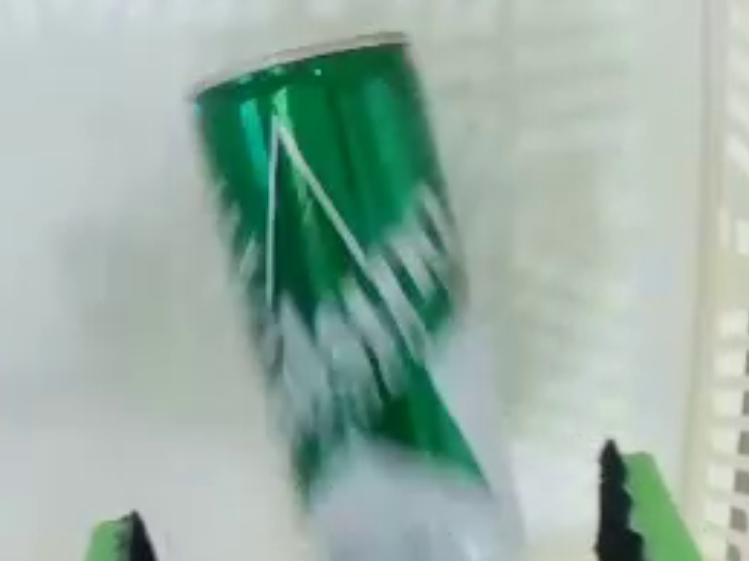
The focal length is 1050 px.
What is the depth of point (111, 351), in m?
0.304
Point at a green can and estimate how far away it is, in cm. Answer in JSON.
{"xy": [339, 284], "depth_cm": 24.5}
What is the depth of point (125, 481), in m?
0.313
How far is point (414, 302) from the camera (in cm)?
25.0
